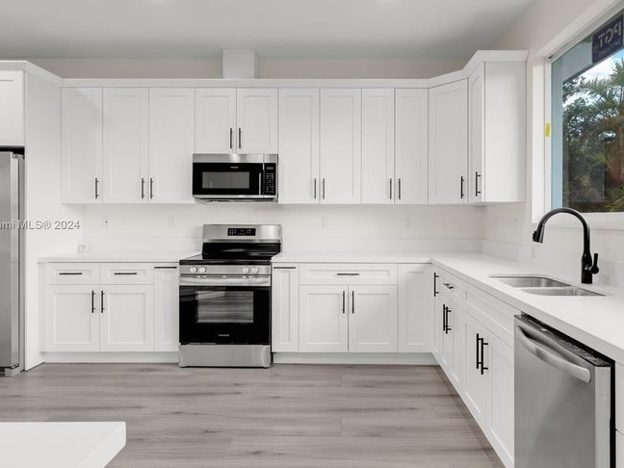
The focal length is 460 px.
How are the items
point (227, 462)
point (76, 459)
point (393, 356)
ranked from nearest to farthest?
point (76, 459) → point (227, 462) → point (393, 356)

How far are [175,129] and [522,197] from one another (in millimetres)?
2989

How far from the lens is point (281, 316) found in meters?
3.82

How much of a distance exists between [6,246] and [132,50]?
1991 mm

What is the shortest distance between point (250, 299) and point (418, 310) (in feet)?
4.55

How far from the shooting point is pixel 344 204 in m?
4.21

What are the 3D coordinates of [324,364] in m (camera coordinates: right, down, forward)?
(0.11, 1.10, 3.86)

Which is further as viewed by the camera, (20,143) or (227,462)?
(20,143)

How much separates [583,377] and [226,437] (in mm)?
1983

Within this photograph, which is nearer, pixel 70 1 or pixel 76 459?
pixel 76 459

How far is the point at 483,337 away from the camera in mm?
2294

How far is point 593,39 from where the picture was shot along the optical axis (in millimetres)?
2588

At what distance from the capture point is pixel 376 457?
7.68 ft

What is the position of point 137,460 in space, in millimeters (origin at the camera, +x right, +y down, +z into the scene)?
(-878, 1146, 2384)

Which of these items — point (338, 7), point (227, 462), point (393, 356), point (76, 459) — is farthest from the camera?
point (393, 356)

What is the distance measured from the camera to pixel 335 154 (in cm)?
406

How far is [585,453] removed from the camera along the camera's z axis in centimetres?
126

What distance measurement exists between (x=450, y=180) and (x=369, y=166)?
2.36 feet

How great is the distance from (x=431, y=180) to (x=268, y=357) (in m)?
2.06

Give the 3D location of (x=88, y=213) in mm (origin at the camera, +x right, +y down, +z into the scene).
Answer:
(-2153, -203, 4537)

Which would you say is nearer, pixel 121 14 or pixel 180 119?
pixel 121 14

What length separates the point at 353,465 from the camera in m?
2.28

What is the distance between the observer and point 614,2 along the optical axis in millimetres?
2281
